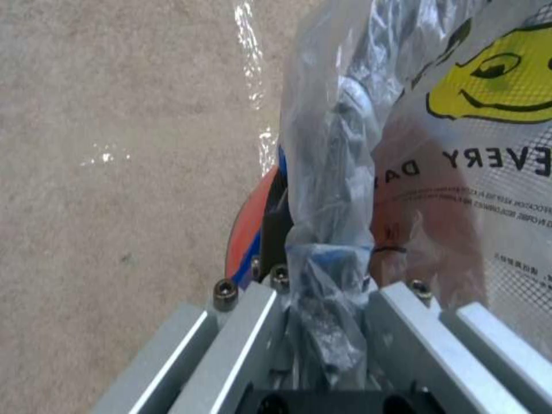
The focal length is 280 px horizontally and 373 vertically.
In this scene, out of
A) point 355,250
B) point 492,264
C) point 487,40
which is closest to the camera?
point 355,250

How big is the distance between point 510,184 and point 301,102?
15.5 centimetres

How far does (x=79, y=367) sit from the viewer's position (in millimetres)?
337

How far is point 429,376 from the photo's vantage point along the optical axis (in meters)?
0.07

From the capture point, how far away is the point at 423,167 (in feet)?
0.66

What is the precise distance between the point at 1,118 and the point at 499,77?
518mm

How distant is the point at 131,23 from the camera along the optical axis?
433mm

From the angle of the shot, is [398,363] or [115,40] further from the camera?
[115,40]

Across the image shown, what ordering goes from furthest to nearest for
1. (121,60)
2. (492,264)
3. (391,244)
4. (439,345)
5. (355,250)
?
(121,60)
(391,244)
(492,264)
(355,250)
(439,345)

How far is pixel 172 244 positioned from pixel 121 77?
0.665ft

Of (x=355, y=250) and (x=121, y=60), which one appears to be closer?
(x=355, y=250)

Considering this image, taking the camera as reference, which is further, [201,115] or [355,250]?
[201,115]

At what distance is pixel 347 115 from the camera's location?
0.09m

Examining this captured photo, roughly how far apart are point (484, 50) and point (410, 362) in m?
0.13

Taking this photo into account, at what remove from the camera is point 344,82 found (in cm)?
8.8

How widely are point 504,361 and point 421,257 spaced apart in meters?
0.17

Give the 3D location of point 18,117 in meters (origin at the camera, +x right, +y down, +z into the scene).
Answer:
(-0.339, -0.088, 0.364)

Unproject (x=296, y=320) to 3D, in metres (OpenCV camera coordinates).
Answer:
(0.006, 0.028, 0.092)

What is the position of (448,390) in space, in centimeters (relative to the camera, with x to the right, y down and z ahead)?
(3.8, 3.1, 6.3)

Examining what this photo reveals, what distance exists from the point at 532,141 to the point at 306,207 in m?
0.15

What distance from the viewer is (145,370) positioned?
0.07 meters

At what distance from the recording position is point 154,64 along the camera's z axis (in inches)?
17.02

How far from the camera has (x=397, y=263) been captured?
0.24 metres
